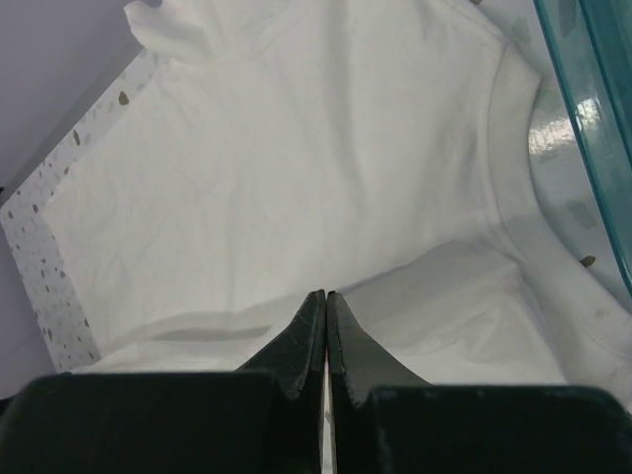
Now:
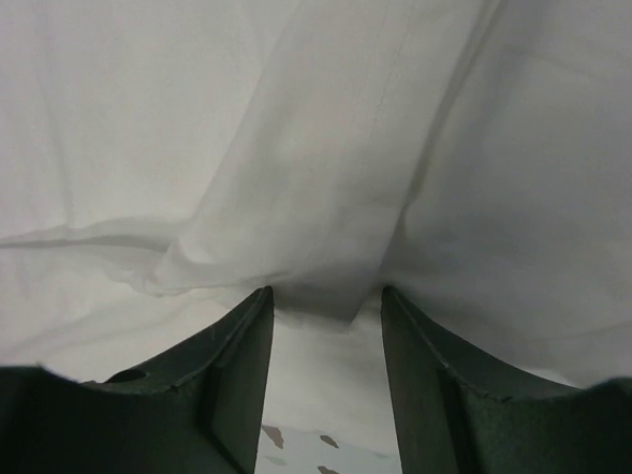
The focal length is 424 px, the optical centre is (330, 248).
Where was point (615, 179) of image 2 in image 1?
[451, 263]
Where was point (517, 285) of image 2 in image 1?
[430, 311]
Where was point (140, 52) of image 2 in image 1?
[273, 220]
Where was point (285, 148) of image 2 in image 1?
[332, 257]
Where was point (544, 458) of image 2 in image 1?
on the gripper
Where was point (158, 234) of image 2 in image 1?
[275, 301]
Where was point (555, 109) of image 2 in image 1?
[425, 238]
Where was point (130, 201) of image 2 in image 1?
[262, 285]
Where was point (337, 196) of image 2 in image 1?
[354, 277]
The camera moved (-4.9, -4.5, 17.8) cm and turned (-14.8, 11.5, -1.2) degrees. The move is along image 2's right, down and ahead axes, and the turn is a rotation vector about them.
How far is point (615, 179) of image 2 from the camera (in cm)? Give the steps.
Same point in image 1: (451, 263)
Lens distortion: small
Without the rotation = (451, 263) rotated by (14.8, -11.5, 1.2) degrees = (365, 155)
Disparity in x = 365 - 615 = -250 px
Pixels from centre = 365 - 330 = 35 px
Depth = (focal length * move right - pixels from centre * move ahead) / disparity = (424 * (-4.9) - 35 * 17.8) / (-250) = (-2077.6 - 623) / (-250) = -2700.6 / (-250) = 10.8 cm
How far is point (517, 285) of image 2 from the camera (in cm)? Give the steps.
Same point in image 1: (430, 311)
Lens distortion: small
Without the rotation = (430, 311) rotated by (14.8, -11.5, 1.2) degrees = (342, 201)
Disparity in x = 342 - 517 = -175 px
Pixels from centre = 342 - 330 = 12 px
Depth = (focal length * move right - pixels from centre * move ahead) / disparity = (424 * (-4.9) - 12 * 17.8) / (-175) = (-2077.6 - 213.6) / (-175) = -2291.2 / (-175) = 13.1 cm
